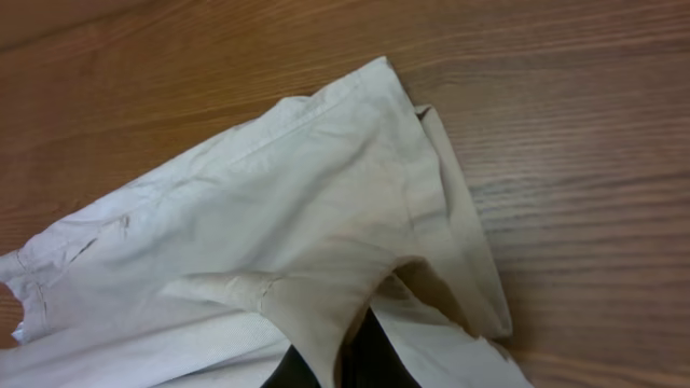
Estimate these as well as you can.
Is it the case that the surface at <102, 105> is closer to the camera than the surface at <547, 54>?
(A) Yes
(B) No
(B) No
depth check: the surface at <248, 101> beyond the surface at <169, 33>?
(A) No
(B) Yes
(A) No
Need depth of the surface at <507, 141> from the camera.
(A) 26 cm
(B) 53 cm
(A) 26 cm
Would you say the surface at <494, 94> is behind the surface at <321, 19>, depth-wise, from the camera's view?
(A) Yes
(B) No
(B) No
